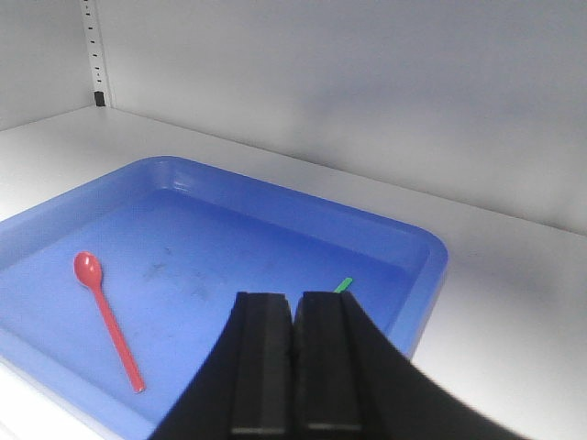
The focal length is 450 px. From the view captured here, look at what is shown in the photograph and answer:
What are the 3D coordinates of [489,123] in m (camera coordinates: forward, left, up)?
(0.459, -0.198, 0.082)

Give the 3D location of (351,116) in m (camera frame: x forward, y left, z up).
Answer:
(0.532, -0.070, 0.104)

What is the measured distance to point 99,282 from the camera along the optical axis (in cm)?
34.6

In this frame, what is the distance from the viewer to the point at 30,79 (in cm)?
64.5

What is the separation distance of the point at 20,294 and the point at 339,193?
0.313 m

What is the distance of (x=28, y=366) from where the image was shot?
25.0 centimetres

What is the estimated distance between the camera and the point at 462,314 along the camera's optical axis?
0.342m

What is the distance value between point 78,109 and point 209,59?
0.257 m

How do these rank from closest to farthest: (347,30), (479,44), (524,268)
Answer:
(524,268), (479,44), (347,30)

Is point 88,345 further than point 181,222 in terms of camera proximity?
No

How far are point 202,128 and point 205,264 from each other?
0.331 m

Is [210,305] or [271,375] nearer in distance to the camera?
[271,375]

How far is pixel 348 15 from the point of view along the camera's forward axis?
0.488 metres

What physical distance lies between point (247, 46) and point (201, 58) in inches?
3.07

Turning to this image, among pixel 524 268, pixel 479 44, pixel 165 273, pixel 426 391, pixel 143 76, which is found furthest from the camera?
pixel 143 76

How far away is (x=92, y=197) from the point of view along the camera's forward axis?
0.424 metres

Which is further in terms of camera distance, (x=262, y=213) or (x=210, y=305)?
(x=262, y=213)

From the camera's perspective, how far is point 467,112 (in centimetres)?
46.5

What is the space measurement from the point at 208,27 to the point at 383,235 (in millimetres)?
370

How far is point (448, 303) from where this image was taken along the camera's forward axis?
1.156 feet

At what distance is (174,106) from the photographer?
670 millimetres

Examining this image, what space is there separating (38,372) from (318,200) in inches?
10.05

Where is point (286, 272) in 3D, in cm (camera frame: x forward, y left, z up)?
(37.0, 0.5, -5.5)
